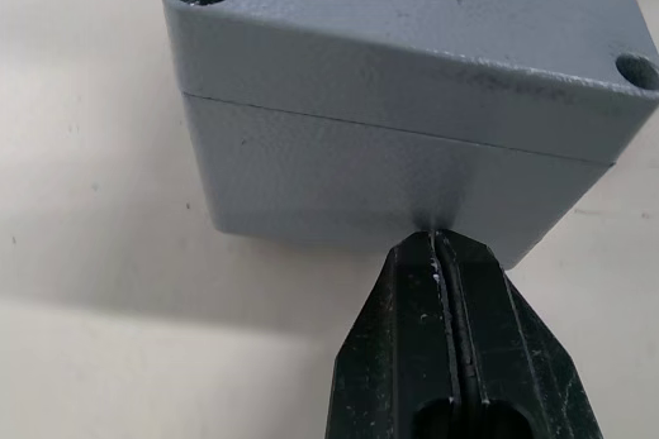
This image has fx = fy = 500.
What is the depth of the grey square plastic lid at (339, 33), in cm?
6.8
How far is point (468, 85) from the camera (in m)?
0.064
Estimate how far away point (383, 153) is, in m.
0.074
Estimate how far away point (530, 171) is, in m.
0.078
